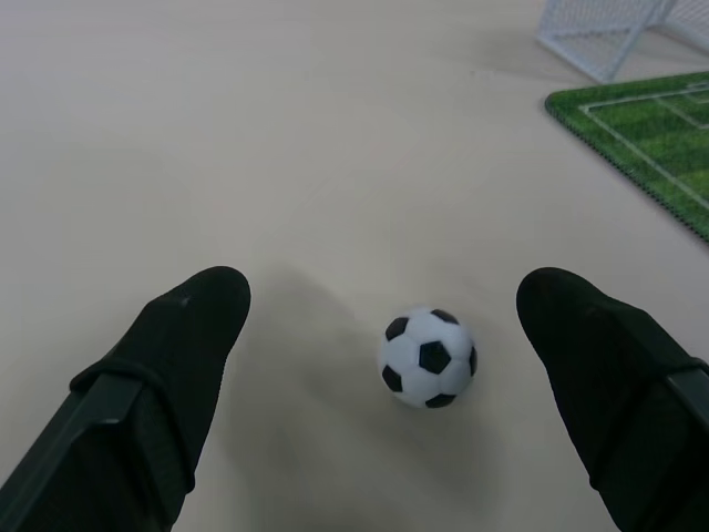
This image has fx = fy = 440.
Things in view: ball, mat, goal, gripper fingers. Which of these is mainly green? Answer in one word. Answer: Mat
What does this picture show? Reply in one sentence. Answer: It shows an open black gripper over a pale surface with a small toy soccer ball between its fingers, and a pitch-patterned mat and a small goal in the background.
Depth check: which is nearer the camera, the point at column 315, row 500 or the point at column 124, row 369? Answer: The point at column 124, row 369.
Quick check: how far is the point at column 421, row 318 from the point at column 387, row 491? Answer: 1.5 inches.
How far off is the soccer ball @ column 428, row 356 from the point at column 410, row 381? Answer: 0.3 inches.
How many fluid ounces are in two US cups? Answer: 16 fluid ounces
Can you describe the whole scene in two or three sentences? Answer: A small black and white soccer ball rests on a pale surface between two black gripper fingers. In the upper right, part of a green mat with white lines like a soccer pitch is visible, with part of a white netted goal beside it.
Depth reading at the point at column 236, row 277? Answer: 4.0 inches.
